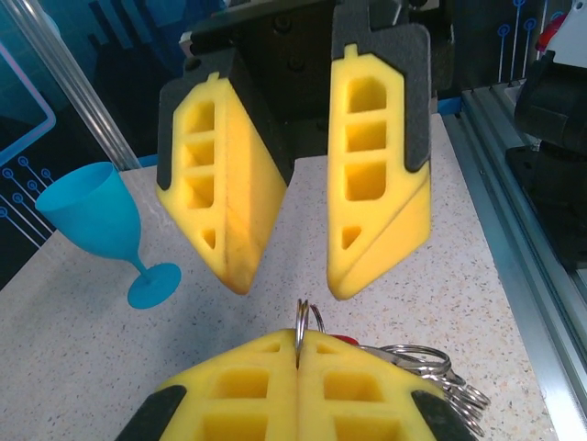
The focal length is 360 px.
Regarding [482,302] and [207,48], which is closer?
[207,48]

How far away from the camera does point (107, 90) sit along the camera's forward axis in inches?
28.90

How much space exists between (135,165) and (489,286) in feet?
2.524

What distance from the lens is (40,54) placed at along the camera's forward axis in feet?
2.187

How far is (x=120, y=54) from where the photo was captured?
68.1 cm

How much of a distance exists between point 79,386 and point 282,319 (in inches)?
9.16

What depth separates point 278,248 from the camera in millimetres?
460

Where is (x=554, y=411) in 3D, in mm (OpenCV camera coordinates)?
(191, 139, 259)

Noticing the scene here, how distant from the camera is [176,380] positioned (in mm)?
67

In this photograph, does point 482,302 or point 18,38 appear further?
point 18,38

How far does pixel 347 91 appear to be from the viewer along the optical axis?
9.5 centimetres

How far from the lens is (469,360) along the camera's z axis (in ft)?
0.961

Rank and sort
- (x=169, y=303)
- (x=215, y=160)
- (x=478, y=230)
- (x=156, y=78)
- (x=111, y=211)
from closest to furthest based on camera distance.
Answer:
(x=215, y=160), (x=111, y=211), (x=478, y=230), (x=169, y=303), (x=156, y=78)

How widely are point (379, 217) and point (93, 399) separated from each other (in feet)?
1.325

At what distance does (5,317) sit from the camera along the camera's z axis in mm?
507

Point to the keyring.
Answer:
(303, 317)

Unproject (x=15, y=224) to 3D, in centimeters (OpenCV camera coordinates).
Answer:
(-47.0, 0.8, 59.6)

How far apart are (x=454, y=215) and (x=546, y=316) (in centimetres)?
14.4
